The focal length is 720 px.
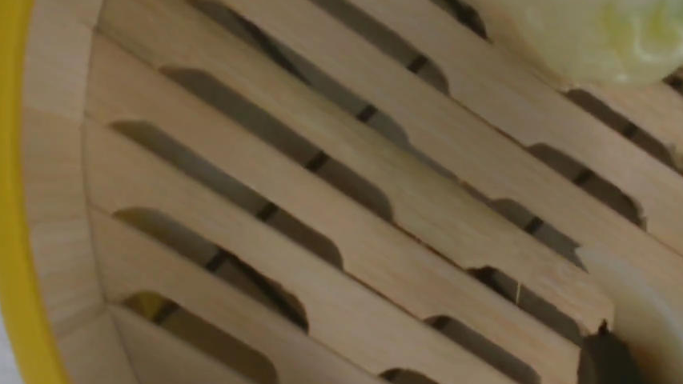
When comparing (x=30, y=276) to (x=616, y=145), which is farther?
(x=616, y=145)

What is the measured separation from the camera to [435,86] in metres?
0.15

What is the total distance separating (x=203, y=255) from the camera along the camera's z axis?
0.504 feet

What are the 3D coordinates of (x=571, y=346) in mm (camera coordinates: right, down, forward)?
(50, 34, 154)

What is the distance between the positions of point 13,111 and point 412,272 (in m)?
0.08

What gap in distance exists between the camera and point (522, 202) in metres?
0.15

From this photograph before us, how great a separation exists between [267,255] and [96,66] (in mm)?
50

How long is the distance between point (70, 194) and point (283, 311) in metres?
0.05

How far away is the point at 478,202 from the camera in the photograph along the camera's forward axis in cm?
15.4

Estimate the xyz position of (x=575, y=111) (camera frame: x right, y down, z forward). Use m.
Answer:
(0.051, -0.018, 0.155)

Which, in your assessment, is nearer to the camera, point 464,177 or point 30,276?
point 30,276

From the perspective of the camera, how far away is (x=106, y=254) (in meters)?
0.15

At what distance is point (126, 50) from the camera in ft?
0.49

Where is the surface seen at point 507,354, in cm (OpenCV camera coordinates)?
(3.6, 3.5, 15.5)

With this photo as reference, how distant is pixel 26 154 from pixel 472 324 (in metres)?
0.09

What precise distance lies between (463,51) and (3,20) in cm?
8.6

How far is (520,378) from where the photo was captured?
0.15 metres

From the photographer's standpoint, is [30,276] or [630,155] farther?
[630,155]

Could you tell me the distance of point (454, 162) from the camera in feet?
0.50

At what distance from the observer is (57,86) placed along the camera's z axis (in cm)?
13.7
